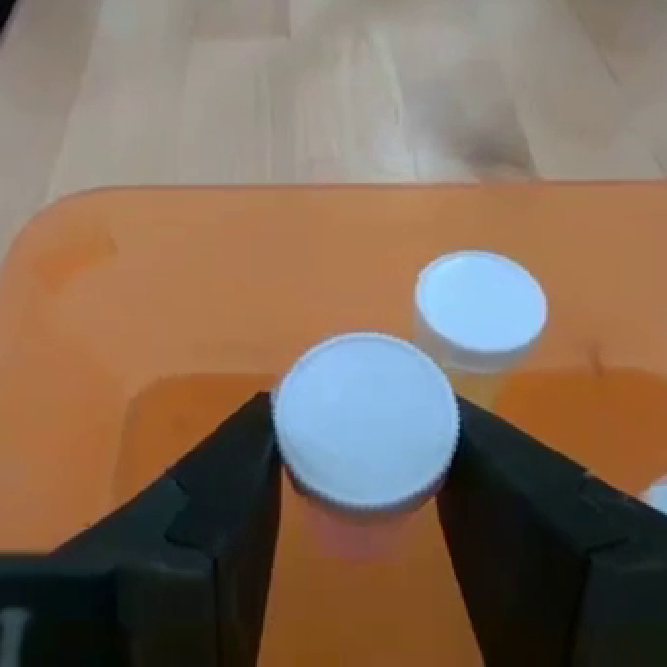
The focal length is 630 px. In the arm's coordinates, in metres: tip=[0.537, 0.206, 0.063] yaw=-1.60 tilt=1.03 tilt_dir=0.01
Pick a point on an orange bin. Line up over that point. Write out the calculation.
Orange bin: at (75, 299)
Going straight down, the gripper lands at: (368, 425)
Offset right in the picture ≈ -0.068 m
Offset up in the picture ≈ 0.045 m
Picture right, in the arm's axes = (cos(yaw), sin(yaw)) = (cos(-1.60), sin(-1.60)) = (-0.029, -1.000)
Picture up, in the arm's axes = (-sin(yaw), cos(yaw)) = (1.000, -0.029)
Move = offset right × picture right + offset up × picture up = -0.068 × (-0.029, -1.000) + 0.045 × (1.000, -0.029) = (0.047, 0.067) m
Goal = tip + move = (0.537, 0.206) + (0.047, 0.067) = (0.584, 0.273) m
Length of the move = √(0.047² + 0.067²) = 0.082 m
Already lined up (within 0.02 m)? 0.082 ≥ 0.02, so no
